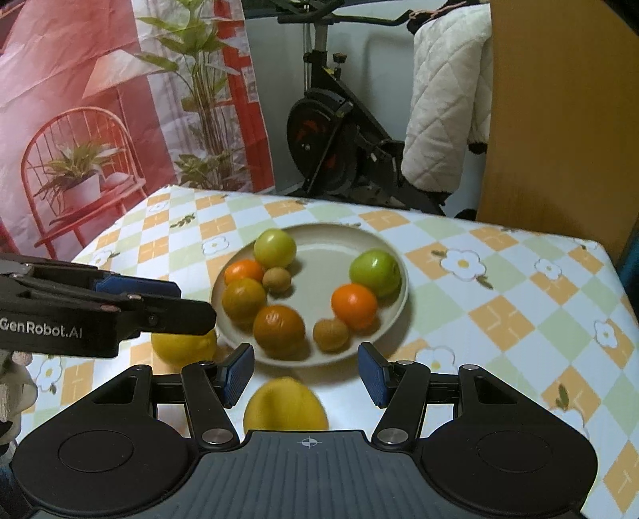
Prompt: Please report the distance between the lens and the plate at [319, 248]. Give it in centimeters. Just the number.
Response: 35.4

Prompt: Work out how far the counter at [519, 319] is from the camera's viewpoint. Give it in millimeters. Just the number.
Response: 241

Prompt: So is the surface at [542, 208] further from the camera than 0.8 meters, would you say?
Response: nope

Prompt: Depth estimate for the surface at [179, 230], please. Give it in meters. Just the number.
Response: 0.459

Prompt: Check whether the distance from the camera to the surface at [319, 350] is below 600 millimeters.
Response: yep

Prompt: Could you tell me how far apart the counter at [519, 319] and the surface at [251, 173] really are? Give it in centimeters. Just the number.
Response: 109.4

